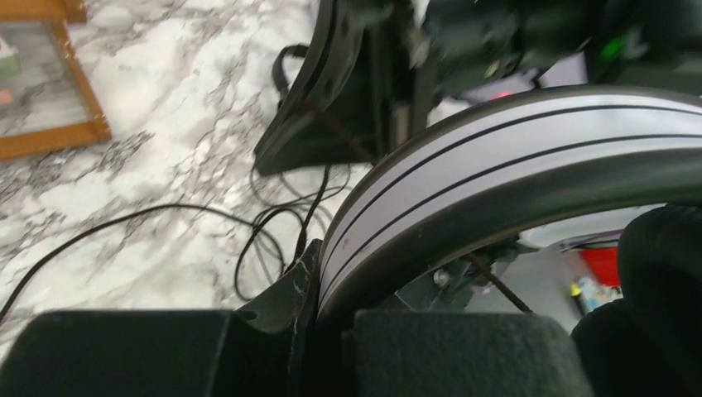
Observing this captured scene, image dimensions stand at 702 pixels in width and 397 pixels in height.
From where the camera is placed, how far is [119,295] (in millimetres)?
360

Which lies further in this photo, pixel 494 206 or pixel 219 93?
pixel 219 93

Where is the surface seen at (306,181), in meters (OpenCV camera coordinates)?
(-0.068, -0.030, 0.512)

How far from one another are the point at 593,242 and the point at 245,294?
28.80 inches

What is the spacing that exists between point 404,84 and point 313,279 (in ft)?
0.409

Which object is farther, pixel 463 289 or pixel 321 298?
pixel 463 289

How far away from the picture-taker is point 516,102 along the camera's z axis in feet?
0.256

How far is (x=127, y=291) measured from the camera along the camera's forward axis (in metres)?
0.365

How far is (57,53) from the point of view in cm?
37.2

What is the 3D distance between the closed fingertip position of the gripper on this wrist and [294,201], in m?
0.354

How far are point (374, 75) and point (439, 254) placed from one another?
132 millimetres

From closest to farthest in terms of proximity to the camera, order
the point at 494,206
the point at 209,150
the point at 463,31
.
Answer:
1. the point at 494,206
2. the point at 463,31
3. the point at 209,150

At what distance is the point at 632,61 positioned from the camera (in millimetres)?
181

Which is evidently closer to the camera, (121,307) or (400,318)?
(400,318)

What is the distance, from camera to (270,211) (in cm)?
47.1

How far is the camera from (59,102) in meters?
0.365

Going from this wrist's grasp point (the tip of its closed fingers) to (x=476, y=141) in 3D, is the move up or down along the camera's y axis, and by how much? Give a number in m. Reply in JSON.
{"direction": "up", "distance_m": 0.032}

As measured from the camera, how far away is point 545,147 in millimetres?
66

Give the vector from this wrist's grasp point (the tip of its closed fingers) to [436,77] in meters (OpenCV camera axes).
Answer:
(0.048, -0.080, 0.026)

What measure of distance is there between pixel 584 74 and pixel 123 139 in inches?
17.04

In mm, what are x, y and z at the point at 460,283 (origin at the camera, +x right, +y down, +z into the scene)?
(187, 141, 627)

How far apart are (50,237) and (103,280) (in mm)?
62

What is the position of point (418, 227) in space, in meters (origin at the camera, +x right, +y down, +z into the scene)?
(0.013, 0.005, 0.070)

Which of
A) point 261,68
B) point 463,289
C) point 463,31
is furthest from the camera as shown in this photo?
point 463,289

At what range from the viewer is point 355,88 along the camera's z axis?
0.190 metres

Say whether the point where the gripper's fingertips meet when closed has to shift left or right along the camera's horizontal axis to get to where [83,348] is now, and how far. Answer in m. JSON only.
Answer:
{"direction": "left", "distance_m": 0.016}

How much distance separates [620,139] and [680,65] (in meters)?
0.170
